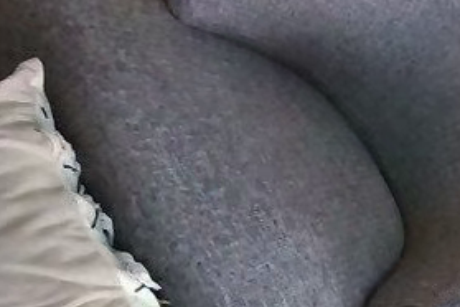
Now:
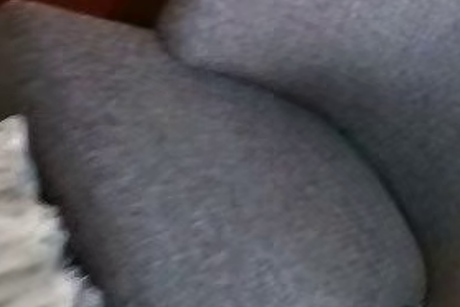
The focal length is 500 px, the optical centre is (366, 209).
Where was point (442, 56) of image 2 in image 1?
[424, 29]
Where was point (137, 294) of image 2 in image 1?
[147, 218]
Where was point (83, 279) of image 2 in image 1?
[97, 205]
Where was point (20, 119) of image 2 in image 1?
[40, 62]
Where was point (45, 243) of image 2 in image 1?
[67, 168]
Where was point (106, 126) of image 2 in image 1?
[117, 71]
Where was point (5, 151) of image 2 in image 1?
[30, 87]
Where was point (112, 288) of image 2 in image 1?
[124, 213]
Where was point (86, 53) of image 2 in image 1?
[99, 5]
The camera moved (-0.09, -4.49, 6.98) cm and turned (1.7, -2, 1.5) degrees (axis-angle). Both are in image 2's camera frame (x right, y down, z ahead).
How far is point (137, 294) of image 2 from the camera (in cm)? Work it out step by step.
Match in image 1: (147, 218)
Lens distortion: small
Corrected for the turn = (147, 218) rotated by (-1.7, 2, -1.5) degrees = (168, 238)
Disparity in y = 238 − 294 = -56 px
Pixels from centre = 238 − 209 = 29 px
Depth = (focal length × move down − pixels from centre × move ahead) / disparity = (500 × (-4.49) − 29 × 6.98) / (-56) = (-2245 − 202.42) / (-56) = -2447.42 / (-56) = 43.7 cm
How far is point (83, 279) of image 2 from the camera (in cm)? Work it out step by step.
Match in image 1: (97, 205)
Lens distortion: small
Corrected for the turn = (97, 205) rotated by (-1.7, 2, -1.5) degrees = (119, 226)
Disparity in y = 226 − 279 = -53 px
Pixels from centre = 226 − 209 = 17 px
Depth = (focal length × move down − pixels from centre × move ahead) / disparity = (500 × (-4.49) − 17 × 6.98) / (-53) = (-2245 − 118.66) / (-53) = -2363.66 / (-53) = 44.6 cm
